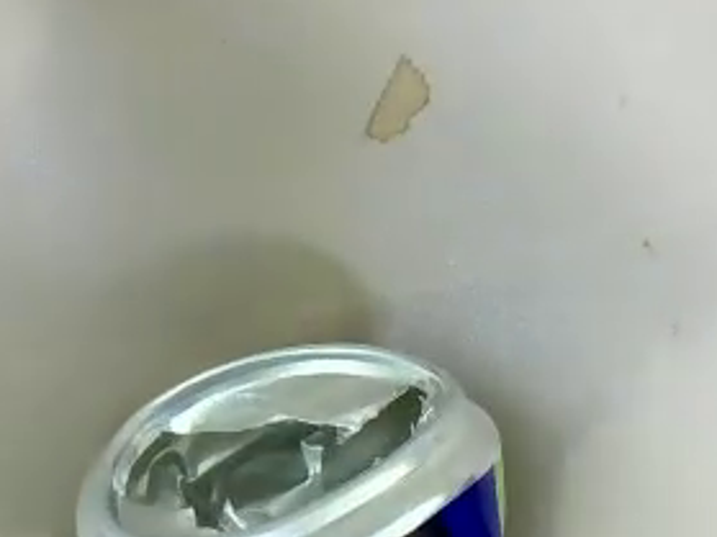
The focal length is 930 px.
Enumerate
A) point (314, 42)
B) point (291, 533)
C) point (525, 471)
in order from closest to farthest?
1. point (291, 533)
2. point (314, 42)
3. point (525, 471)

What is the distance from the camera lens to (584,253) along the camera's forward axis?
0.479 feet

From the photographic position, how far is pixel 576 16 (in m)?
0.137

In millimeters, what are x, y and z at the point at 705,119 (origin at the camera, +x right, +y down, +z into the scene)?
(57, -25, 144)

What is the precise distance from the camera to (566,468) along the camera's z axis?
0.155 m

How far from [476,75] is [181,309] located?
0.056 meters

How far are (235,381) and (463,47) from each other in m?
0.059

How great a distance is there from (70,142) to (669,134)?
9.2 cm

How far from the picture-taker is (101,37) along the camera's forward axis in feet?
0.411

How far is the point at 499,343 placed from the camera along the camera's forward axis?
0.483 ft

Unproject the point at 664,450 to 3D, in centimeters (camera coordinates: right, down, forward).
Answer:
(5.5, 3.0, 15.8)

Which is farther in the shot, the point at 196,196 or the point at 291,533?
the point at 196,196

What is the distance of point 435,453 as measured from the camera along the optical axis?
0.344 ft

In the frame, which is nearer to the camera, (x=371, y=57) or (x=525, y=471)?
(x=371, y=57)

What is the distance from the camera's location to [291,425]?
117mm

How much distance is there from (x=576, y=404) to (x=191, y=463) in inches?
2.77

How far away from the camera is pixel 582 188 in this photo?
0.144 metres

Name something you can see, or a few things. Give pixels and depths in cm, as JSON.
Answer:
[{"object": "blue can", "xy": [291, 486], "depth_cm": 10.8}]
